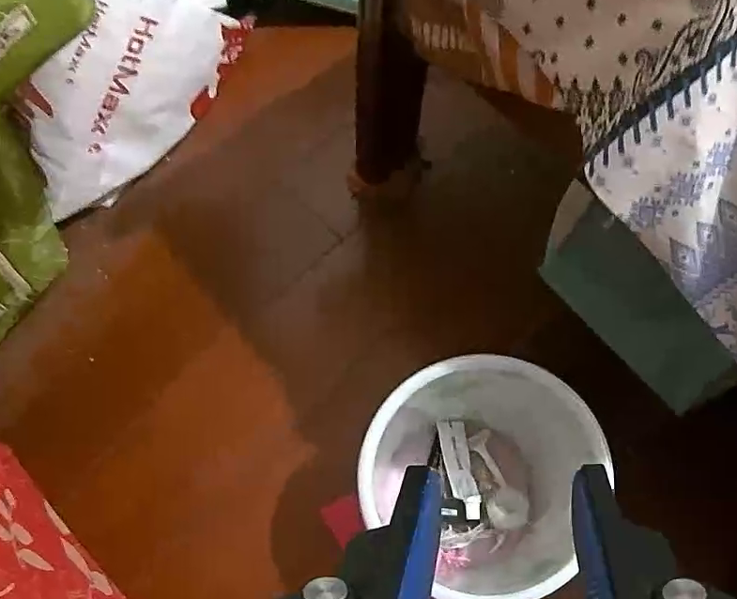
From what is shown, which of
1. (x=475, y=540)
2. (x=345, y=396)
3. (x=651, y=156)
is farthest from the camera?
(x=345, y=396)

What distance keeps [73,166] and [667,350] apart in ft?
2.327

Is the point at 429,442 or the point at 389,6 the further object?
the point at 429,442

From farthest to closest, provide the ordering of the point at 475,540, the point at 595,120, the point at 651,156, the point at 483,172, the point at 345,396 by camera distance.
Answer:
the point at 483,172 > the point at 345,396 > the point at 475,540 > the point at 595,120 > the point at 651,156

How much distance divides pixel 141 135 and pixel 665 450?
0.720m

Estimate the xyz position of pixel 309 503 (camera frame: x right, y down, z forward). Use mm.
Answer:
(-66, 201, 554)

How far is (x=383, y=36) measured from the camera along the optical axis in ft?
1.494

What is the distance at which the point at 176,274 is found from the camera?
64.9cm

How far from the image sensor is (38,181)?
60.3 cm

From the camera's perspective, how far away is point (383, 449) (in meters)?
0.409

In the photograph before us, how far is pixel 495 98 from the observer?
0.365 m

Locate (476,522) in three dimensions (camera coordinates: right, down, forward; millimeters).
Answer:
(96, 210, 510)

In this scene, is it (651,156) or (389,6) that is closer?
(651,156)

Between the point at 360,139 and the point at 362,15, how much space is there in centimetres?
17.6

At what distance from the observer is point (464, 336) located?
24.35 inches

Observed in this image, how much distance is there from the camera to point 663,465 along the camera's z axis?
1.817ft

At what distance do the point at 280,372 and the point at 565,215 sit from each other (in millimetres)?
347

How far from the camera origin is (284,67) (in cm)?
76.6

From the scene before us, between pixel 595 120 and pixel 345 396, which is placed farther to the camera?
pixel 345 396

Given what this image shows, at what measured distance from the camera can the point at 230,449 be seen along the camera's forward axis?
22.67 inches

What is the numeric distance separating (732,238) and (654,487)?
39.6cm

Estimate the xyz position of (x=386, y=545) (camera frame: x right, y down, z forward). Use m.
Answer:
(0.002, 0.041, 0.090)

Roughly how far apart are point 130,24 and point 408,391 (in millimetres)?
506
